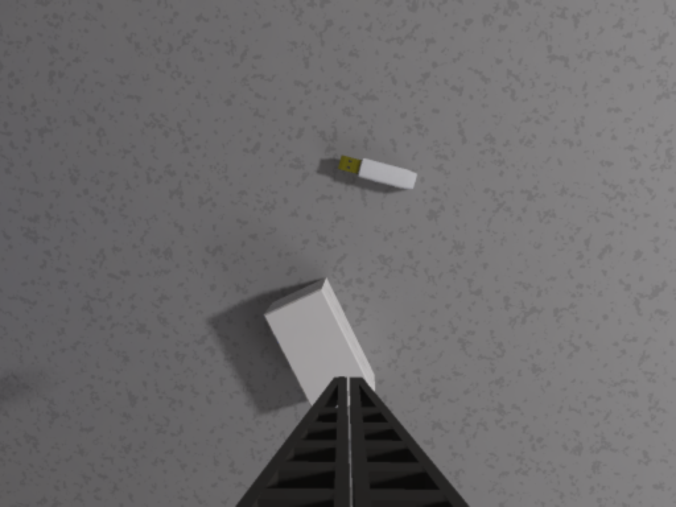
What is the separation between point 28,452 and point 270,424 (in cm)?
17.0

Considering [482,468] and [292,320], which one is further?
[482,468]

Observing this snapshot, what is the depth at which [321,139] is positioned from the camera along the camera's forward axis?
251mm

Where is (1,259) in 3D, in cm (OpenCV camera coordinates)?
(-21.4, 0.4, 27.4)

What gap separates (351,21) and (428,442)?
25.9 cm

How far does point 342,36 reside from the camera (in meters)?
0.24

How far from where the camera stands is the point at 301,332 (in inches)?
9.49

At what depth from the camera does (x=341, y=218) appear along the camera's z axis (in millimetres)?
258

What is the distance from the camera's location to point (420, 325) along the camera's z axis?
26.5 cm

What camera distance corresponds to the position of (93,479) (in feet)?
0.97

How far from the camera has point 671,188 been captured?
0.802ft

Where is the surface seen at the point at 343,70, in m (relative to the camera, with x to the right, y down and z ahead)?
(0.003, -0.104, 0.245)

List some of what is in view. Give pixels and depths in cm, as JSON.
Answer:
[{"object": "block", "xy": [317, 339], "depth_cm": 24.1}, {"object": "plug", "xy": [378, 172], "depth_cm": 24.1}]

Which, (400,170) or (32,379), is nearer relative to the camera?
(400,170)

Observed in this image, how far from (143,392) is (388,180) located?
210 mm

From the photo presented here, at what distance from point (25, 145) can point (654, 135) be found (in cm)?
36.7

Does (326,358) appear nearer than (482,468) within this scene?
Yes

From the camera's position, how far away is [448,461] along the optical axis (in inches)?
10.97
